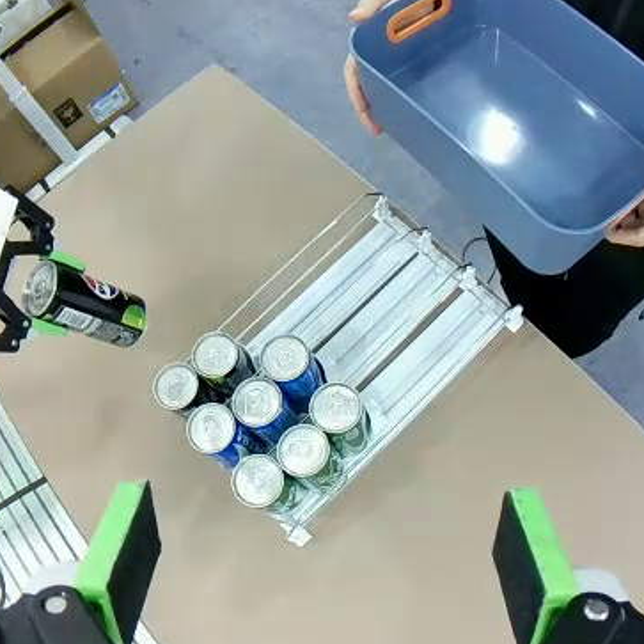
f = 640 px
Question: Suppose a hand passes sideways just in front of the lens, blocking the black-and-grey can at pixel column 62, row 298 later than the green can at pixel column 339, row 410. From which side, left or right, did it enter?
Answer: Right.

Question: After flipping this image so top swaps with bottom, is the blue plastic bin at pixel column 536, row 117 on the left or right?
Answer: Right.

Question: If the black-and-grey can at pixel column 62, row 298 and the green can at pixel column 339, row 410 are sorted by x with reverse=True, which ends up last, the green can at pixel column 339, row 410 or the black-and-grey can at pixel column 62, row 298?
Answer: The black-and-grey can.

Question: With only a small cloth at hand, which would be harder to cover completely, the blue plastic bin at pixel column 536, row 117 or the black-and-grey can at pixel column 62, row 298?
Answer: The blue plastic bin.

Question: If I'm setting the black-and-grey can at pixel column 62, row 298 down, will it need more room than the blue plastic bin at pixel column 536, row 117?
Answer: No.

